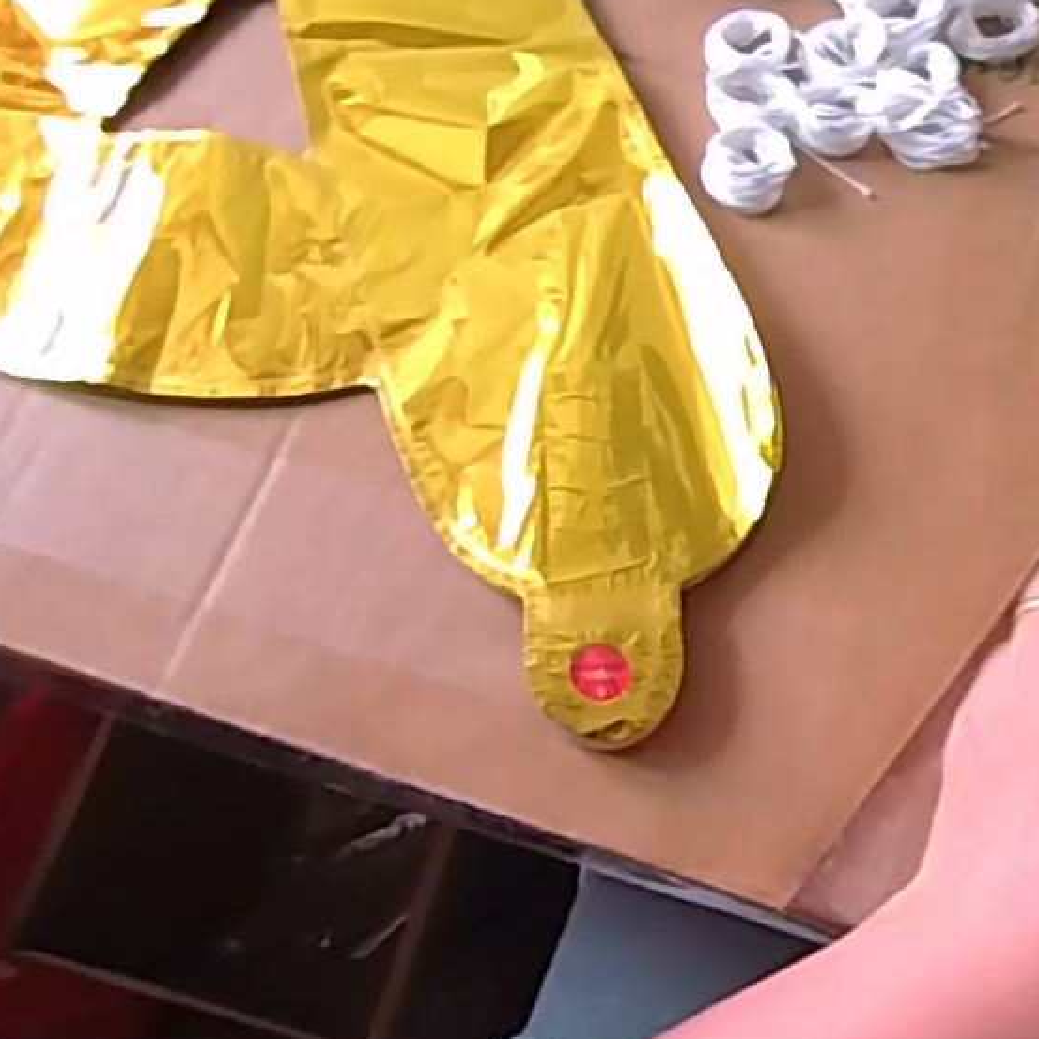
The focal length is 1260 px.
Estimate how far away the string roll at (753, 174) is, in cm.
40.1
